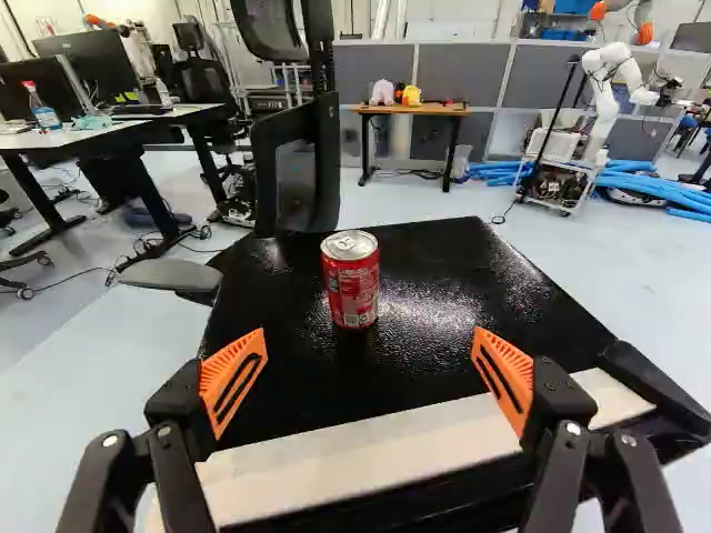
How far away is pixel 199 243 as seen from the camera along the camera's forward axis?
2011mm

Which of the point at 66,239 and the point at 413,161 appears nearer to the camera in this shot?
the point at 66,239

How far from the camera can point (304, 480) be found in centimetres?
19.9

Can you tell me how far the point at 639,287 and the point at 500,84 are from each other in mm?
2063

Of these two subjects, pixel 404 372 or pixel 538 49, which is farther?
pixel 538 49

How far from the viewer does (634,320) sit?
54.80 inches

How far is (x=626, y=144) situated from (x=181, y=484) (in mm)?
3997

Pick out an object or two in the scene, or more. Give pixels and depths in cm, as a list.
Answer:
- small fridge [422,250]: 44.2 cm
- red drink can [351,280]: 25.7 cm
- small wooden table [410,109]: 224.1 cm

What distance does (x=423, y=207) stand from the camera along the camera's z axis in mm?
2490

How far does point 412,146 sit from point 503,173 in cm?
103.6

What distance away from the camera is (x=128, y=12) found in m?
5.539

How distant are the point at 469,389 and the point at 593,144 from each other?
2732 mm

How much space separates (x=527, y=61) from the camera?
225.8 cm

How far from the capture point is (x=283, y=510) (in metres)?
0.186

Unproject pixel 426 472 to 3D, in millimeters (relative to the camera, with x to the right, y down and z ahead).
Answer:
(46, 149, 203)

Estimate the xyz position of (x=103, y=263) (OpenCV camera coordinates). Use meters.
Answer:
(-1.780, -0.101, 1.776)

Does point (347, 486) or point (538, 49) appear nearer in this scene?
point (347, 486)

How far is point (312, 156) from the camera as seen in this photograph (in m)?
0.588
